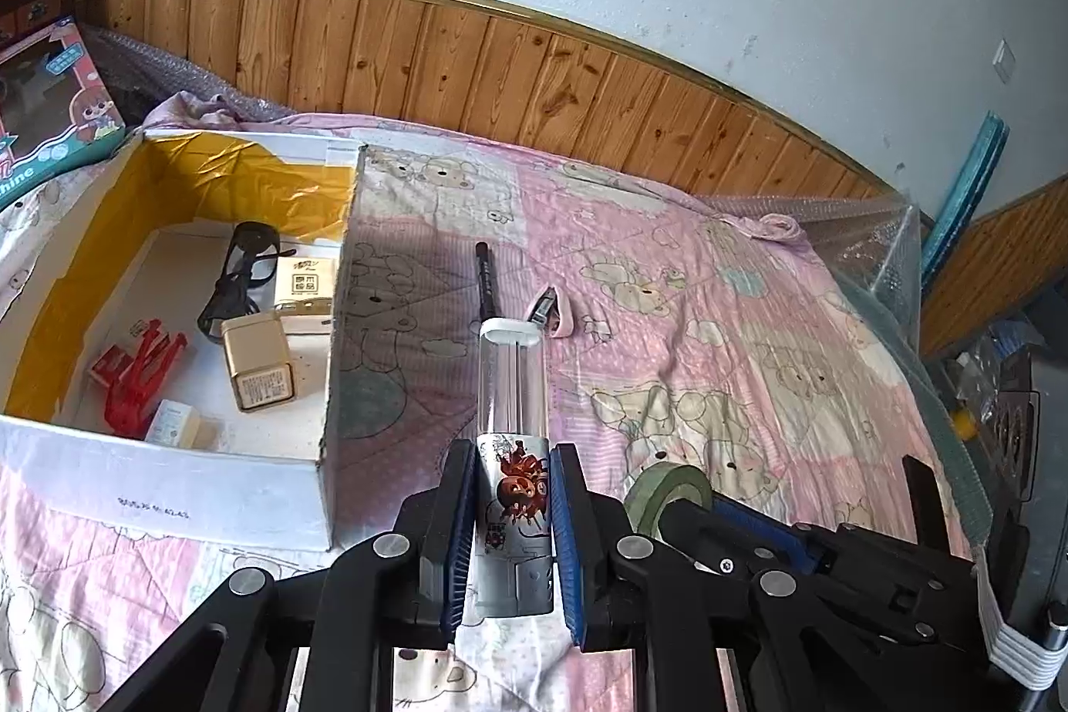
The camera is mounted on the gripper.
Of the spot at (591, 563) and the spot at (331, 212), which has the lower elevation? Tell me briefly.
It's the spot at (331, 212).
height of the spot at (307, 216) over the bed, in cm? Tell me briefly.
It's 3.5 centimetres up.
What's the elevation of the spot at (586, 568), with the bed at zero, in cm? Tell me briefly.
It's 22.7 centimetres up.
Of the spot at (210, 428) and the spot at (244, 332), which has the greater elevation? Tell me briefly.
The spot at (244, 332) is higher.
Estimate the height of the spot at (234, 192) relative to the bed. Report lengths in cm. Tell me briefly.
Its height is 5.7 centimetres.
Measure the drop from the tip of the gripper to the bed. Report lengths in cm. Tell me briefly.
The tips are 18.8 centimetres up.
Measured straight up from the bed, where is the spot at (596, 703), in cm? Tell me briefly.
It's 0.0 centimetres up.
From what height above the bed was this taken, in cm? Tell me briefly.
It's 30.1 centimetres up.
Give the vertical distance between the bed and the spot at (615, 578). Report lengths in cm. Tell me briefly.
It's 22.6 centimetres up.
